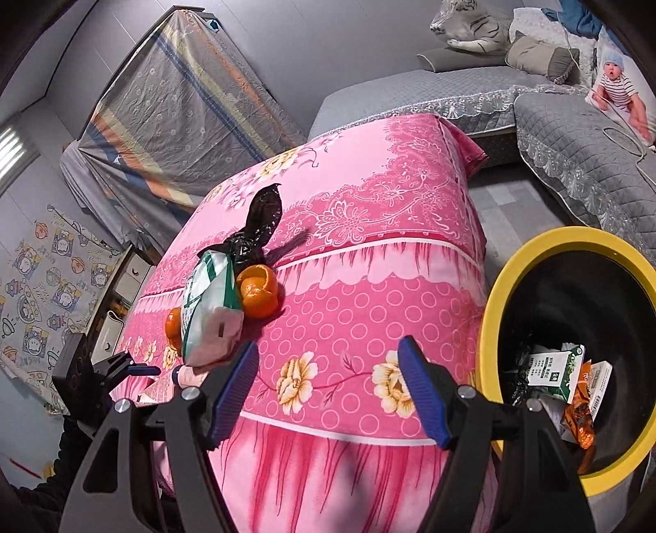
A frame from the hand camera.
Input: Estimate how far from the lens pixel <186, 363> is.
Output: Somewhere near 0.237 metres.
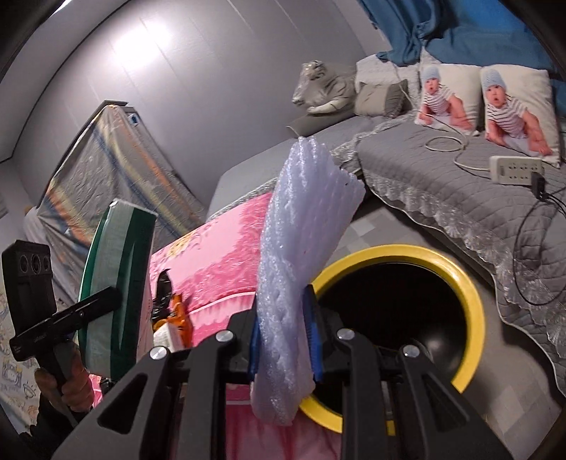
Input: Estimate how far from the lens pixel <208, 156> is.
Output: Somewhere near 1.880 metres.
